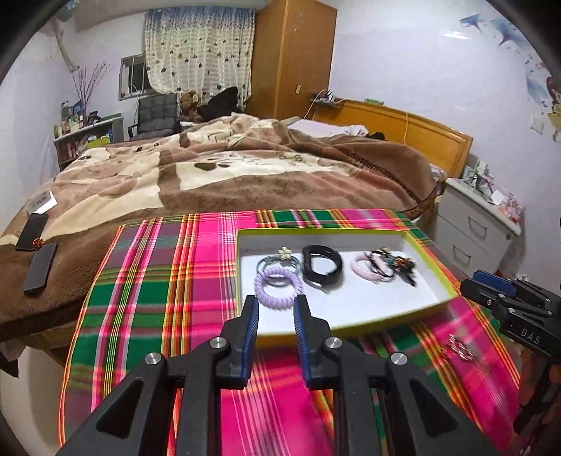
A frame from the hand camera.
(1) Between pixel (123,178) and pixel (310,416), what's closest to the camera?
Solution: Pixel (310,416)
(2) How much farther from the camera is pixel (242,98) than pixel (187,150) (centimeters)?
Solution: Around 123.5 cm
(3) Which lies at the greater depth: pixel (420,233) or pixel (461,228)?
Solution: Pixel (461,228)
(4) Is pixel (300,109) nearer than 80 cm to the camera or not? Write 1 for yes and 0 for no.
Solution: 0
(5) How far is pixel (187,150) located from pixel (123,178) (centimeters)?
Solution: Around 33.2 cm
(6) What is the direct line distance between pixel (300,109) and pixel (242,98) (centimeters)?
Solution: Around 82.6 cm
